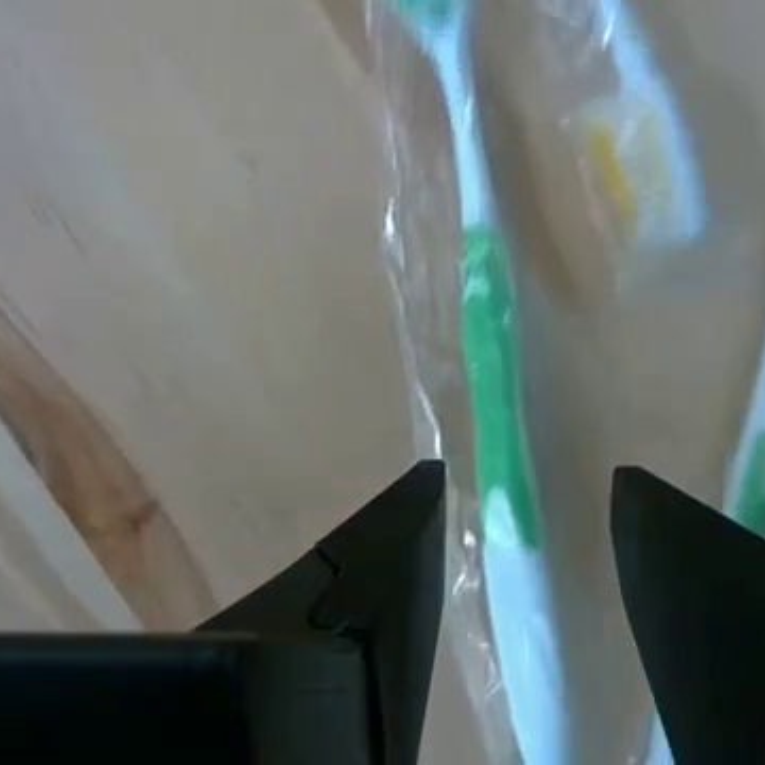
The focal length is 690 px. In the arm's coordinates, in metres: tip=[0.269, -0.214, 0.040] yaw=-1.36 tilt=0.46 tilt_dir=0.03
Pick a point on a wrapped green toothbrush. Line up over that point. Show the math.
Wrapped green toothbrush: pixel (500, 457)
Spot straight below the gripper: (509, 497)
Offset right in the picture: about -0.002 m
Offset up in the picture: about 0.009 m
Picture right, in the arm's axes = (cos(yaw), sin(yaw)) = (cos(-1.36), sin(-1.36)) = (0.209, -0.978)
Picture up, in the arm's axes = (-sin(yaw), cos(yaw)) = (0.978, 0.209)
Move = offset right * picture right + offset up * picture up = -0.002 * (0.209, -0.978) + 0.009 * (0.978, 0.209) = (0.008, 0.004) m
Target = tip + move = (0.269, -0.214) + (0.008, 0.004) = (0.277, -0.210) m
Distance to move = sqrt(0.008^2 + 0.004^2) = 0.009 m
Lined up before the move (within 0.02 m)? 0.009 < 0.02, so yes
